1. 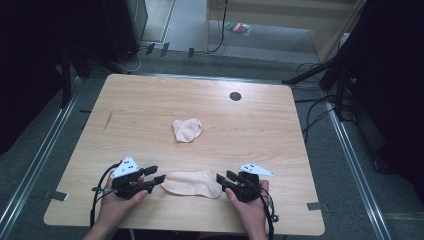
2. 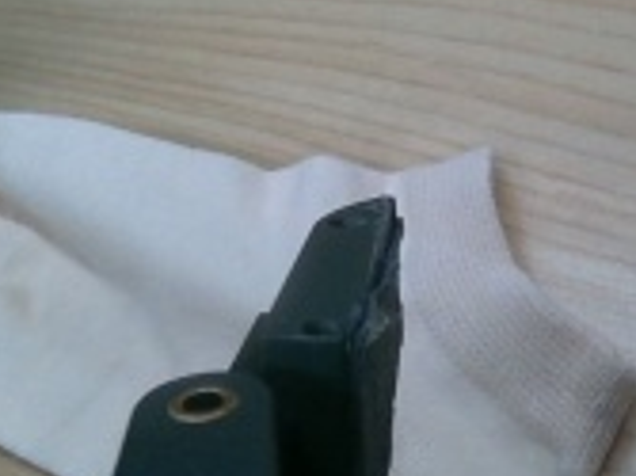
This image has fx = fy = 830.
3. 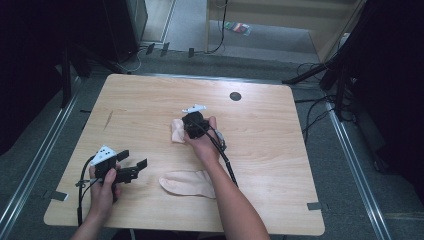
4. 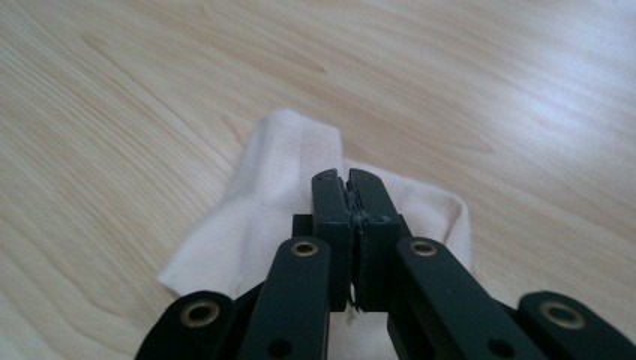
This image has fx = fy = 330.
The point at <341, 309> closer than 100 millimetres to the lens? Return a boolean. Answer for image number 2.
True

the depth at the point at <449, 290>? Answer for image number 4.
61 millimetres

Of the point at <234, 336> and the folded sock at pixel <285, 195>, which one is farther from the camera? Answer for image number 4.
The folded sock at pixel <285, 195>

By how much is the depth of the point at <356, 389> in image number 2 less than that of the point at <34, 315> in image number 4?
54 millimetres

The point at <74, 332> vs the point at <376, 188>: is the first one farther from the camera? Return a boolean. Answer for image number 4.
True

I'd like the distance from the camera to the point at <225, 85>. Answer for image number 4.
182 millimetres

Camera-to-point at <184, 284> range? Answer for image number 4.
108 millimetres

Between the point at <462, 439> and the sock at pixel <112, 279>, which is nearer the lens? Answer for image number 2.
The point at <462, 439>

